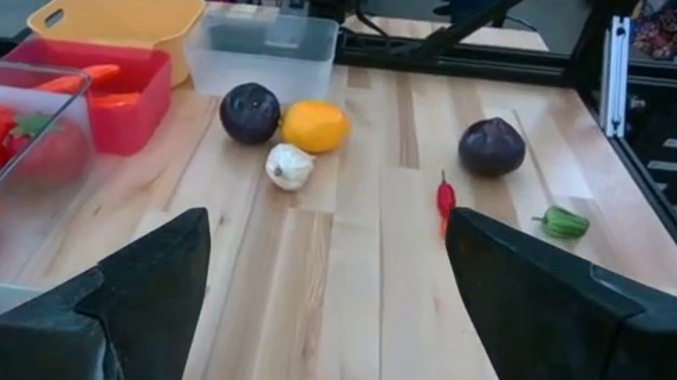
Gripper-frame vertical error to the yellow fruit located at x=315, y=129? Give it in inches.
3.3 down
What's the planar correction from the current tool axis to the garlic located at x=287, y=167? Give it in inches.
0.4 left and 4.1 down
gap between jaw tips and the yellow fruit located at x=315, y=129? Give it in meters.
0.368
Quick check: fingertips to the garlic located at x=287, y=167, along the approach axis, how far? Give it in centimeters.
30.7
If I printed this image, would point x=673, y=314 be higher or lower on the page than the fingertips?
lower
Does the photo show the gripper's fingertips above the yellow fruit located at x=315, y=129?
no
